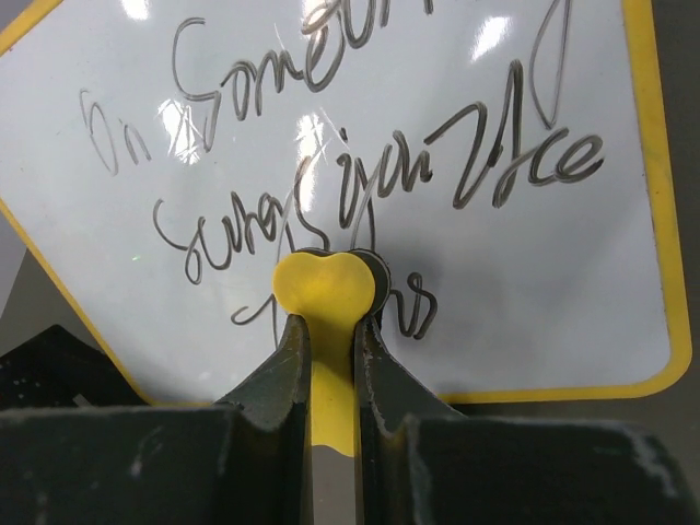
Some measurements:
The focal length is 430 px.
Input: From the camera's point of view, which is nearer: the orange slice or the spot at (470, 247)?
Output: I don't see the orange slice anywhere in the frame.
Input: Give a pixel on the yellow eraser, and its distance along the optical axis in centimeters.
Output: (324, 288), 13.6 cm
